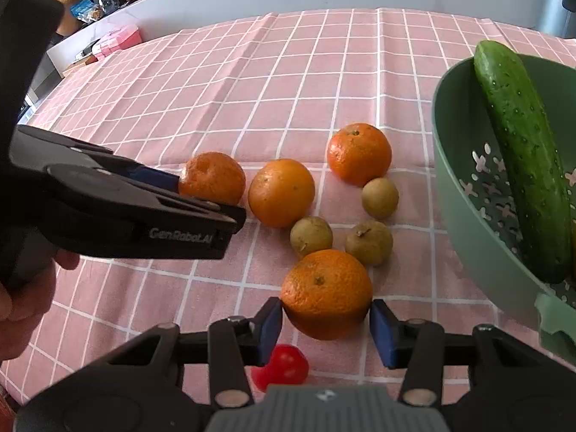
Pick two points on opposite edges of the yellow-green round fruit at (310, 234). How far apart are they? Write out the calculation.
Actual span ≈ 2.5 cm
Edge pixels: (290, 242), (331, 228)
Span in the image = √((331 − 290)² + (242 − 228)²) = 43 px
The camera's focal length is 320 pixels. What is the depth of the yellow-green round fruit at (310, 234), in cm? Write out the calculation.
Depth = focal length × actual span / span in the image = 320 × 2.5 / 43 = 18.6 cm
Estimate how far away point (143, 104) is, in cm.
32.9
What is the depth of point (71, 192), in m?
0.074
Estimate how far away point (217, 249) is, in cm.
13.6
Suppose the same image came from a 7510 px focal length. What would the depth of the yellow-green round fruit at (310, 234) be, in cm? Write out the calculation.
Depth = focal length × actual span / span in the image = 7510 × 2.5 / 43 = 436.6 cm
